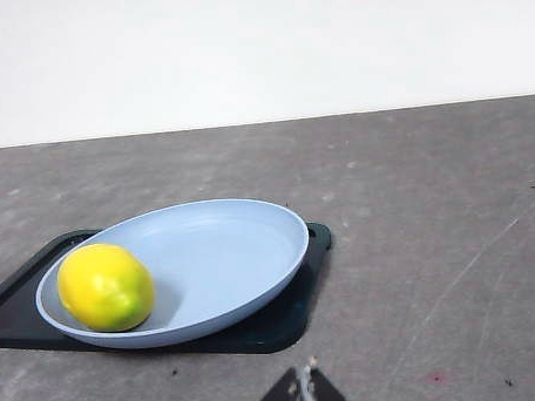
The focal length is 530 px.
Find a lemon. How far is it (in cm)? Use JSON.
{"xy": [107, 290], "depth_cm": 32.8}
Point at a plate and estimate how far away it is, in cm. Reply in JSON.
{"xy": [218, 257], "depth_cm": 42.7}
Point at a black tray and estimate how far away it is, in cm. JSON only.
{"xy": [5, 321], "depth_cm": 40.4}
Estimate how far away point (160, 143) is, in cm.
76.4
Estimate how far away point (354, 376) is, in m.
0.31
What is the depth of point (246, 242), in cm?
43.5
